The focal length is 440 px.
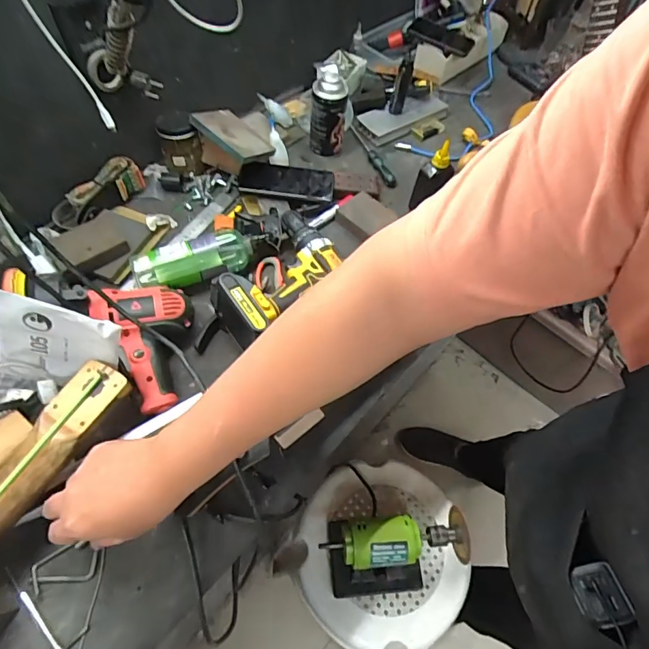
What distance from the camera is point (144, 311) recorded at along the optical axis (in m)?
0.584

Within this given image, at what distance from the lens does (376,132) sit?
88.7cm

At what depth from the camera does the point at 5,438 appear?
19.79 inches

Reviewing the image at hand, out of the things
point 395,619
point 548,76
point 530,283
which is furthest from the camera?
point 548,76

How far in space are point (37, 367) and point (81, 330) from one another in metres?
0.103

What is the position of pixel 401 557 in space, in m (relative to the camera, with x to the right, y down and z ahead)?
(0.121, 0.368, 0.694)

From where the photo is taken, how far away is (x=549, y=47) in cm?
104.2

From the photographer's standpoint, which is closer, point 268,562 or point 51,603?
point 51,603

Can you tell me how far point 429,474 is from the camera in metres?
1.308

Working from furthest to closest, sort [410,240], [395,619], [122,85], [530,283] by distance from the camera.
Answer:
[395,619] → [122,85] → [410,240] → [530,283]

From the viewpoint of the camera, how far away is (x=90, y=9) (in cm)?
57.7

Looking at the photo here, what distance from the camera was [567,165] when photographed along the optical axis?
223 millimetres

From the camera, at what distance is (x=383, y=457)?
1.363 m

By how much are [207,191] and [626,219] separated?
70.5 cm

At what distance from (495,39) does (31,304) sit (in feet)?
3.835

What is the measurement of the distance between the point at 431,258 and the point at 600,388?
1.305 meters

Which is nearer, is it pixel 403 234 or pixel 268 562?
pixel 403 234

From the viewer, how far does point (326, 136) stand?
2.718 ft

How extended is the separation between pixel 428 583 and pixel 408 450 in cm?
58.5

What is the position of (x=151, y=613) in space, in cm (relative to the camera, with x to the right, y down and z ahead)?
(-18.2, 30.5, 46.3)

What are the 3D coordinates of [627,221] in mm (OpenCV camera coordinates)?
(148, -50, 214)

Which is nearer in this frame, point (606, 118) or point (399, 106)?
point (606, 118)

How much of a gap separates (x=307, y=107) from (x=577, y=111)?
2.780 feet
